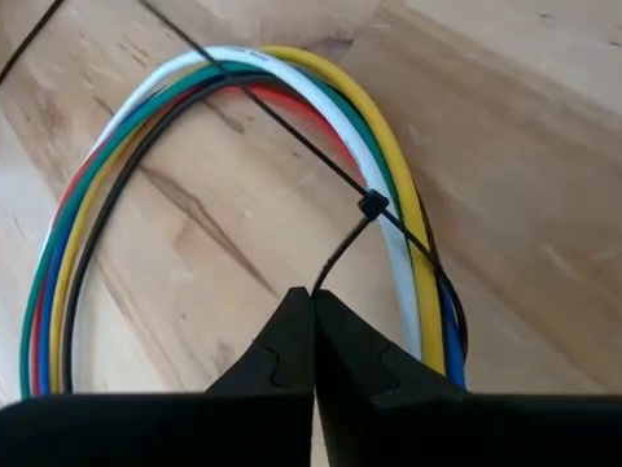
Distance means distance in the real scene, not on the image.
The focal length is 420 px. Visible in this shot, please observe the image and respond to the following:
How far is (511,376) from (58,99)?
0.263 m

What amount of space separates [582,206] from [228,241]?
0.114 meters

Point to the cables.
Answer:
[252, 78]

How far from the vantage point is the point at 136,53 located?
0.201m

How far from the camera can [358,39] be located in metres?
0.141

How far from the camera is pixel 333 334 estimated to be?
0.081 metres

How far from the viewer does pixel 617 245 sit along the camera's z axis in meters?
0.104

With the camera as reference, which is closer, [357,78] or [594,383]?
[594,383]

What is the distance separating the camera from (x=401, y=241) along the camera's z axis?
11.3 cm

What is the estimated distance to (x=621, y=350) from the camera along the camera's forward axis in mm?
102

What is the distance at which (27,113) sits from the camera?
254 mm

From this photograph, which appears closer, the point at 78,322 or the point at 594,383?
the point at 594,383

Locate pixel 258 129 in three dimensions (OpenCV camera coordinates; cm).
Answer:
(-2.0, -4.0, 16.0)

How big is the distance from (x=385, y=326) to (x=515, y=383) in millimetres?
37

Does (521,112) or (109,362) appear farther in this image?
(109,362)

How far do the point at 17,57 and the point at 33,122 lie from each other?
56mm

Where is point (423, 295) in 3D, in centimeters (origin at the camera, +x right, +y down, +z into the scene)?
(2.8, 1.6, 10.9)

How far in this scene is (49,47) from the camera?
0.803ft
